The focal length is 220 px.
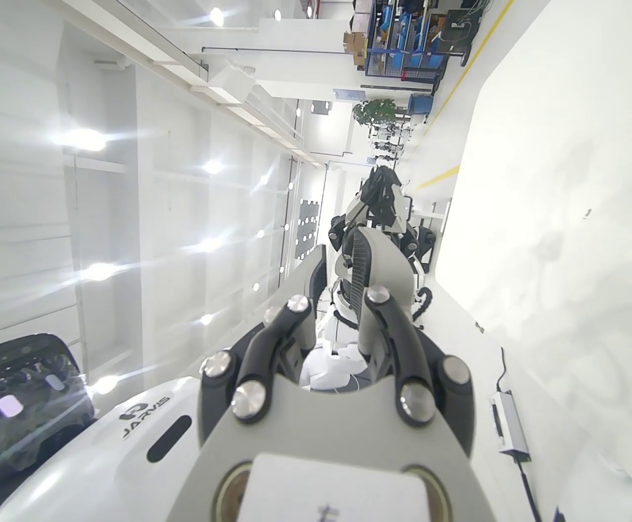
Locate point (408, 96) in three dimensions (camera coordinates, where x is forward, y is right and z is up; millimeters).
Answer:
(4202, 1953, 3459)

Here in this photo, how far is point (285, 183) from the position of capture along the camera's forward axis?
24.189 feet

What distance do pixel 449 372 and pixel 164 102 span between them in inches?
218.63

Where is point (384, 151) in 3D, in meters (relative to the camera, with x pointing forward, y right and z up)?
(6.272, 2.111, 3.352)

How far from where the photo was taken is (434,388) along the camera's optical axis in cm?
6.7

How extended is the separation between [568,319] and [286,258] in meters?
7.742

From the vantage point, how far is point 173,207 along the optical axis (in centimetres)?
436.5

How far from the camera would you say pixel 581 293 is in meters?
0.208

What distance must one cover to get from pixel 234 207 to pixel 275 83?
2912 millimetres

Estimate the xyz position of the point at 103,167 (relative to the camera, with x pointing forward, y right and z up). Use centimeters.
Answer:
(361.6, -325.5, 146.4)

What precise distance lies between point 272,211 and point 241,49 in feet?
12.410

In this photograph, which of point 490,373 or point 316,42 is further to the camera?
point 316,42

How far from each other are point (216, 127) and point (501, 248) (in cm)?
597.1

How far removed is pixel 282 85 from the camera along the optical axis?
4419 mm

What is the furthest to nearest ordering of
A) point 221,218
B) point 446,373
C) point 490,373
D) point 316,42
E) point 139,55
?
1. point 221,218
2. point 316,42
3. point 139,55
4. point 490,373
5. point 446,373

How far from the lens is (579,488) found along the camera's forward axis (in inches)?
29.53

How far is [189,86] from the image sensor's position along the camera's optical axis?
4.187 m

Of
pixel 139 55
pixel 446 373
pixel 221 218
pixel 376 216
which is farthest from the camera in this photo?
pixel 221 218

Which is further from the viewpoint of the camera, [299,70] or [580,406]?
[299,70]

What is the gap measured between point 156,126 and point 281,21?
303.2cm

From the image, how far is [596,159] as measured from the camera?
0.677ft

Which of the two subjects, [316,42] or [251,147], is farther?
[251,147]

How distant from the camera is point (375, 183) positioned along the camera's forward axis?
169 millimetres
